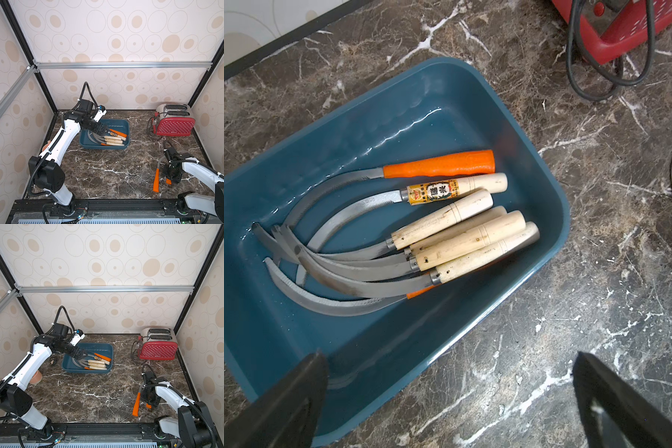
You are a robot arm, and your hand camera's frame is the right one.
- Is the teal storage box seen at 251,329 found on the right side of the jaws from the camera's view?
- No
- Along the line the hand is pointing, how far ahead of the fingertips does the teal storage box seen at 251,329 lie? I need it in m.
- 0.115 metres
